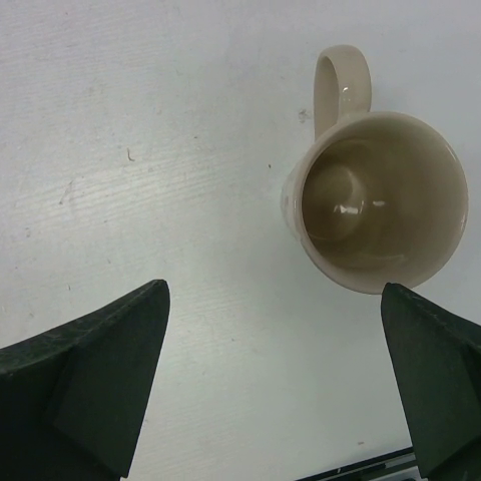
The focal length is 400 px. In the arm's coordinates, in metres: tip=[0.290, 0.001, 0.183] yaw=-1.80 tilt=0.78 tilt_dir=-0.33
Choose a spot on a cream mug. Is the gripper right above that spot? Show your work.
Cream mug: pixel (375, 197)
Where the gripper would land: (255, 242)
Offset right in the picture ≈ 0.095 m
Offset up in the picture ≈ 0.037 m
Picture right, in the arm's axes = (cos(yaw), sin(yaw)) = (cos(-1.80), sin(-1.80)) = (-0.227, -0.974)
Picture up, in the arm's axes = (-sin(yaw), cos(yaw)) = (0.974, -0.227)
Move = offset right * picture right + offset up * picture up = 0.095 * (-0.227, -0.974) + 0.037 * (0.974, -0.227) = (0.014, -0.101) m
Goal = tip + move = (0.290, 0.001) + (0.014, -0.101) = (0.304, -0.100) m
Length of the move = sqrt(0.014^2 + (-0.101)^2) = 0.102 m
Lined up (within 0.02 m)? 0.102 >= 0.02, so no
